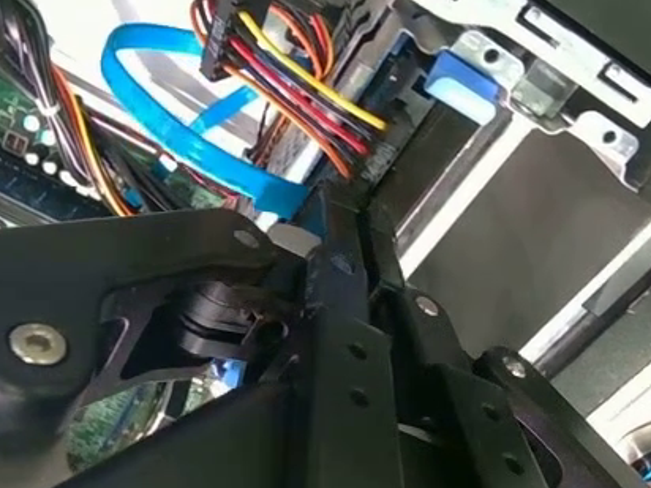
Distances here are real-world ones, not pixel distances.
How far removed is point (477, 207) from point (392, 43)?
0.155m

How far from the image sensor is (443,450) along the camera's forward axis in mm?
90

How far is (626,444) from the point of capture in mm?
423

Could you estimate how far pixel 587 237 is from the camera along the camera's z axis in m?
0.186

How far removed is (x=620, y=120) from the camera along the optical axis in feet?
0.490

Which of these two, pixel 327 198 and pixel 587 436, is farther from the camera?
pixel 327 198

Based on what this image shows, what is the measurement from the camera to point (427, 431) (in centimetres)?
9.4

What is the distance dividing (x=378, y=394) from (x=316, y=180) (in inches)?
3.45

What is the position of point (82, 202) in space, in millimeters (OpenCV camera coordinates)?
(-121, -20, 308)

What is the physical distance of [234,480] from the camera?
0.070 meters

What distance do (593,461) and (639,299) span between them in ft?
0.230

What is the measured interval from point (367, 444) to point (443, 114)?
0.331 ft

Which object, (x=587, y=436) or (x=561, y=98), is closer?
(x=587, y=436)

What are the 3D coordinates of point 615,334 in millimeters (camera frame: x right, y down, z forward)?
(74, 23, 162)

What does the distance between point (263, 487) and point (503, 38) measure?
0.369 feet

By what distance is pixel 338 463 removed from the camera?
0.229ft

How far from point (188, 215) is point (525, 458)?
65mm

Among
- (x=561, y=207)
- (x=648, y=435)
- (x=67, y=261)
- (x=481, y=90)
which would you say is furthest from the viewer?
(x=648, y=435)

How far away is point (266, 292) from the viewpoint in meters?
0.111

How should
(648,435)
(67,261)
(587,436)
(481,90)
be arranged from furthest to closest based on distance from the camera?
(648,435)
(481,90)
(587,436)
(67,261)

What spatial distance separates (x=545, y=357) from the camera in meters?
0.173

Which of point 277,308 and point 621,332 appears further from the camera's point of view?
point 621,332

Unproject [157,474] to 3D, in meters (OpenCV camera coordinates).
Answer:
(-0.018, 0.025, 0.066)
